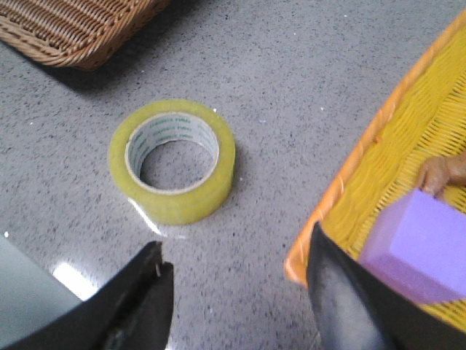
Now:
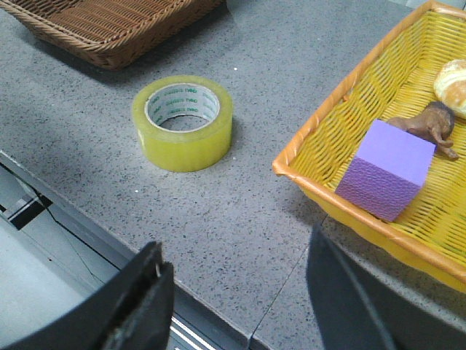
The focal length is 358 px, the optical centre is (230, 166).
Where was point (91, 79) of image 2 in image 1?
[60, 85]
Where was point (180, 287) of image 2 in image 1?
out of view
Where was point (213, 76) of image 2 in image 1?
[211, 78]
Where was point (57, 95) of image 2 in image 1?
[20, 111]
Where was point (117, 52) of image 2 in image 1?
[88, 59]
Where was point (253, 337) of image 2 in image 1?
out of view
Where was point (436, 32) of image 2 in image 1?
out of view
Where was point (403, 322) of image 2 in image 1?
on the gripper
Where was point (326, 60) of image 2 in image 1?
[353, 51]
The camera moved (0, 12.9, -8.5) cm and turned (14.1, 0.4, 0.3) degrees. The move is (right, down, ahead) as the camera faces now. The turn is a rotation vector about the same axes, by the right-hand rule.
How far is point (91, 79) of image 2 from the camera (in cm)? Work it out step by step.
Match in image 1: (60, 85)
Lens distortion: small
Without the rotation = (60, 85) rotated by (-14.1, -0.4, -0.3) degrees = (61, 175)
Shift in y = 175 - 79 = 96 px
Pixels from centre = 175 - 166 = 9 px
Depth = (focal length · move down - pixels from centre · move ahead) / shift = (358 · 12.9 - 9 · (-8.5)) / 96 = (4618.2 - (-76.5)) / 96 = 4694.7 / 96 = 48.9 cm
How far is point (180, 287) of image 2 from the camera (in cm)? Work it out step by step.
Match in image 1: out of view, so can't triangulate
Depth ≈ 31.7 cm
